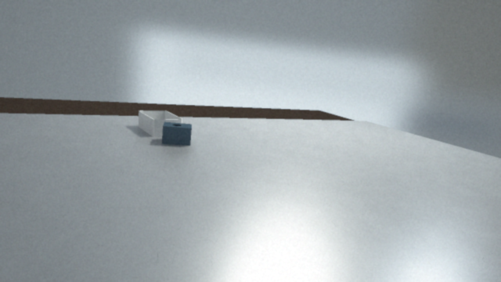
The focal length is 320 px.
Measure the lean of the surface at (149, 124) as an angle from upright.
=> 0°.
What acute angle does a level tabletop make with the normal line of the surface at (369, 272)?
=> 90°.
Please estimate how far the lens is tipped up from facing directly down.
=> 76°.
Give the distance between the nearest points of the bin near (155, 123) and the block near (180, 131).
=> 2.1 cm.
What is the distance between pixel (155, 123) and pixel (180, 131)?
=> 8.4 cm.
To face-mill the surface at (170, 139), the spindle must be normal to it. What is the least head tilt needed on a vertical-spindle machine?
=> 90°.
